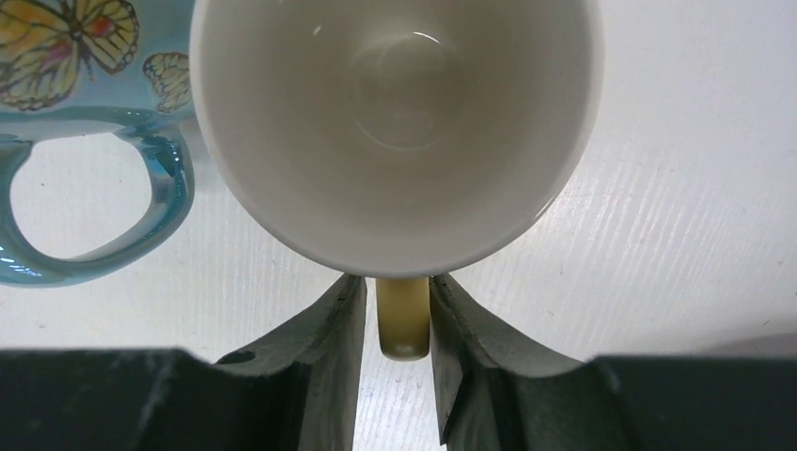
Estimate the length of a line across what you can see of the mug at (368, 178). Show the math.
Physical size ≈ 7.0 cm
Endpoints: (225, 178), (568, 178)
Size in pixels = 568 - 225 = 343 px
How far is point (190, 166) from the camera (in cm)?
16.8
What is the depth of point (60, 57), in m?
0.084
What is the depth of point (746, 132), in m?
0.172
